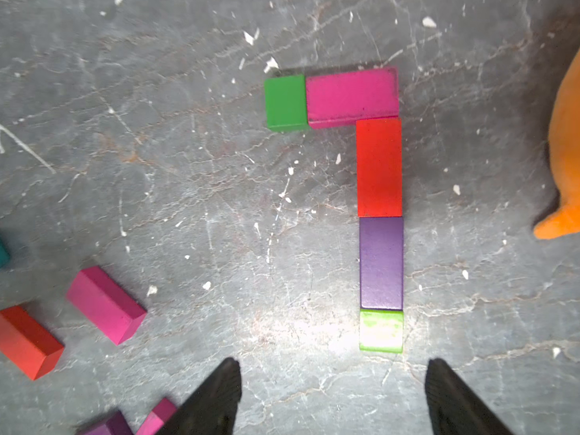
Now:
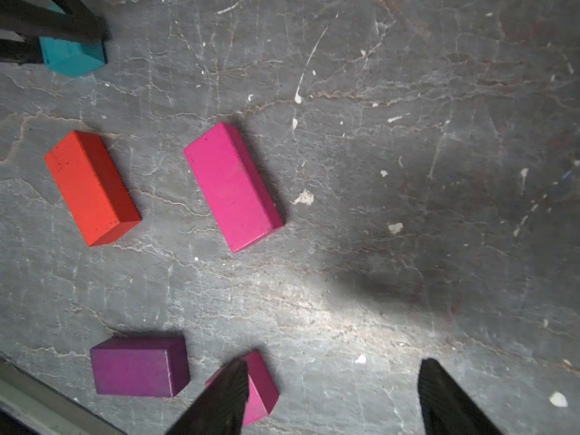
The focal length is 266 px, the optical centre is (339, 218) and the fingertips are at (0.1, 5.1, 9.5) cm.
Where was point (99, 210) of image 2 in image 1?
[30, 354]
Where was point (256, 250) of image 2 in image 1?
[138, 334]
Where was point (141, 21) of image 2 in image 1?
[17, 224]
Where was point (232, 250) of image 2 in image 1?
[117, 343]
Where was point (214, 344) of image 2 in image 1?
[139, 406]
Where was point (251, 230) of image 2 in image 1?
[120, 326]
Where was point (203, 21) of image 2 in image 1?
[52, 210]
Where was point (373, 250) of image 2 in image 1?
[201, 304]
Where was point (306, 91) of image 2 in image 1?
[126, 227]
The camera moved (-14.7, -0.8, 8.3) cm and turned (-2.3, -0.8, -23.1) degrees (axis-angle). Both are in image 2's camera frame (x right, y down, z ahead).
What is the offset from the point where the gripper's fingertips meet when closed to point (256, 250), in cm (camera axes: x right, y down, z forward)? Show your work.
Same point in image 1: (138, 334)
Lens distortion: small
Corrected for the turn = (138, 334) rotated by (2.3, 0.8, 23.1) degrees = (119, 236)
Shift in x = 119 - 256 = -137 px
Pixels from centre = 119 - 339 = -220 px
Depth = (focal length × move right - pixels from centre × move ahead) / shift = (266 × (-14.7) - (-220) × 8.3) / (-137) = (-3910.2 - (-1826)) / (-137) = -2084.2 / (-137) = 15.2 cm
Right of the camera = (x - centre x) × depth / focal length = (256 - 339) × 15.2 / 266 = -4.7 cm
Down from the camera = (y - centre y) × depth / focal length = (250 - 218) × 15.2 / 266 = 1.8 cm
From the fingertips = (right, down, depth) - fingertips = (-4.7, 1.8, 15.2) - (0.1, 5.1, 9.5) = (-4.8, -3.3, 5.7) cm
Between the fingers? no
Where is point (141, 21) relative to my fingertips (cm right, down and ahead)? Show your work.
Same point in image 1: (17, 224)
Lens distortion: small
Corrected for the turn = (17, 224) rotated by (2.3, 0.8, 23.1) degrees = (48, 88)
Shift in x = 48 - 141 = -93 px
Pixels from centre = 48 - 339 = -291 px
Depth = (focal length × move right - pixels from centre × move ahead) / shift = (266 × (-14.7) - (-291) × 8.3) / (-93) = (-3910.2 - (-2415.3)) / (-93) = -1494.9 / (-93) = 16.1 cm
Right of the camera ≈ -12.0 cm
Down from the camera ≈ -11.2 cm
From the fingertips = (right, down, depth) - fingertips = (-12.0, -11.2, 16.1) - (0.1, 5.1, 9.5) = (-12.1, -16.3, 6.6) cm
Between the fingers? no
